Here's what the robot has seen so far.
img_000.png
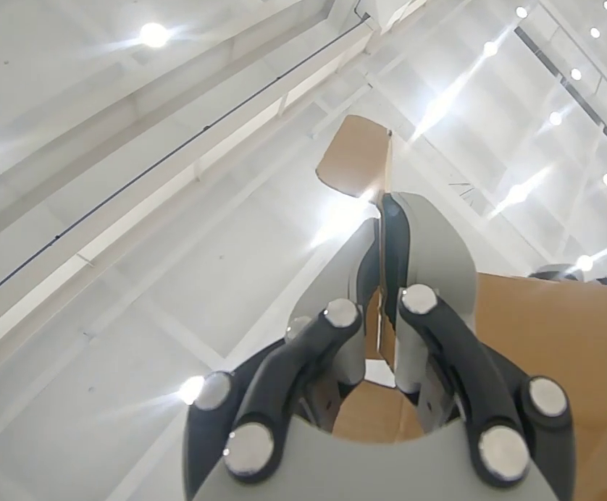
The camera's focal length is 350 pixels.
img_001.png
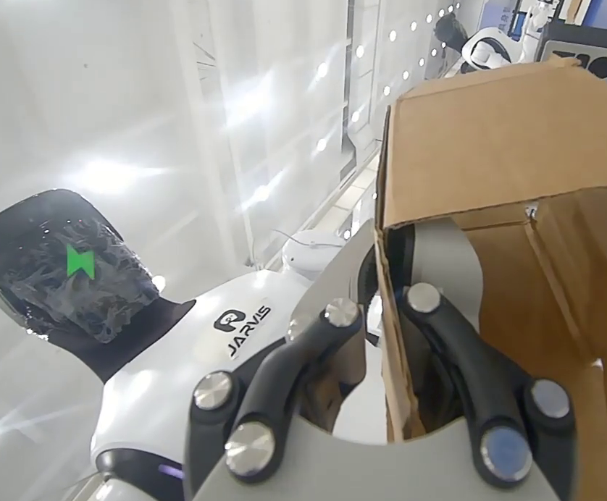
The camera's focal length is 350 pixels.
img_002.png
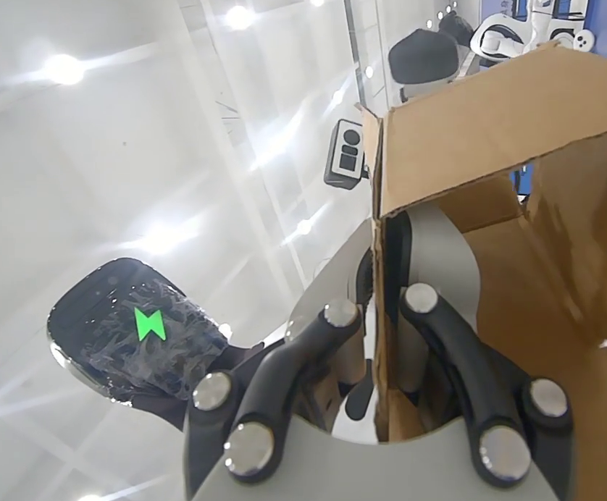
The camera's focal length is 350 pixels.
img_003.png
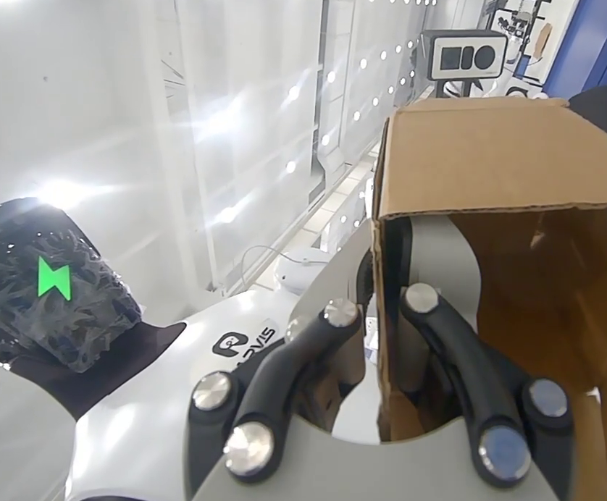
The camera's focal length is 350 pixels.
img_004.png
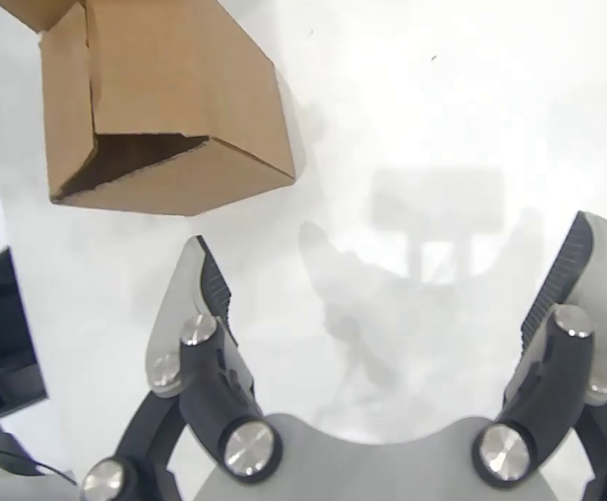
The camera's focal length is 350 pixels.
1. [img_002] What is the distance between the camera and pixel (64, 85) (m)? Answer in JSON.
{"result_m": 2.97}
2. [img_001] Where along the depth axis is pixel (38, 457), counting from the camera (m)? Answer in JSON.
{"result_m": 3.63}
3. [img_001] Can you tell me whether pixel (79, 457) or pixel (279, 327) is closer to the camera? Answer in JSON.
{"result": "pixel (279, 327)"}
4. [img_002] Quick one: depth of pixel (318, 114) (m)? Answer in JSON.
{"result_m": 4.81}
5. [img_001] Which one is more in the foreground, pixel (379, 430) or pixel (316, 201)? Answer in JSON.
{"result": "pixel (379, 430)"}
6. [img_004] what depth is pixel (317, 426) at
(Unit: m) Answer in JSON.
{"result_m": 0.20}
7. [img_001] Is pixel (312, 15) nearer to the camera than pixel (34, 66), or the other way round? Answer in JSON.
{"result": "pixel (34, 66)"}
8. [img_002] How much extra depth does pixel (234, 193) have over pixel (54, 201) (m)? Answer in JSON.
{"result_m": 1.05}
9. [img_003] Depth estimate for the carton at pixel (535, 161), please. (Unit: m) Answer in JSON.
{"result_m": 0.09}
